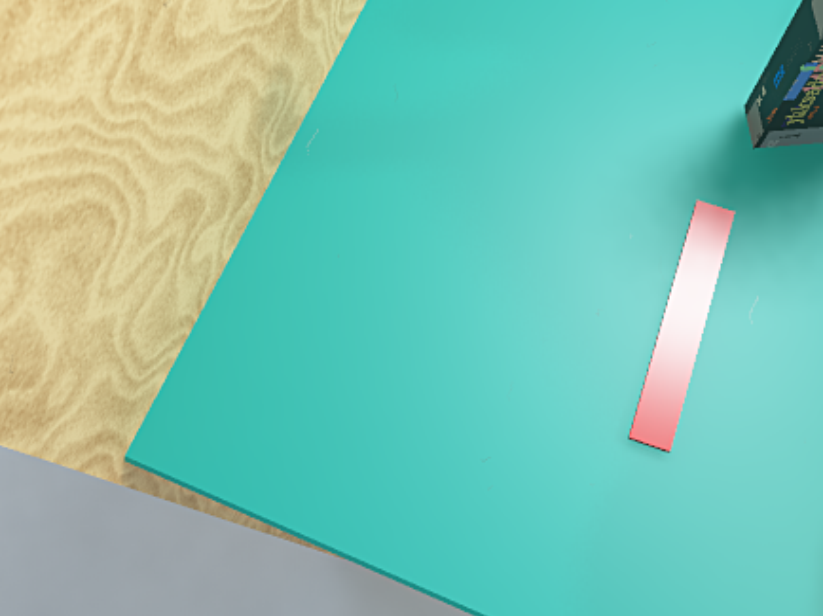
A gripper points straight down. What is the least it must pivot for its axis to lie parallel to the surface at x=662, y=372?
90 deg
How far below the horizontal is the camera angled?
73 deg
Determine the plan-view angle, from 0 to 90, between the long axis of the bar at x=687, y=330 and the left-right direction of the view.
70 deg
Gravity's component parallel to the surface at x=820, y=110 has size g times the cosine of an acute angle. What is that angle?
0 deg
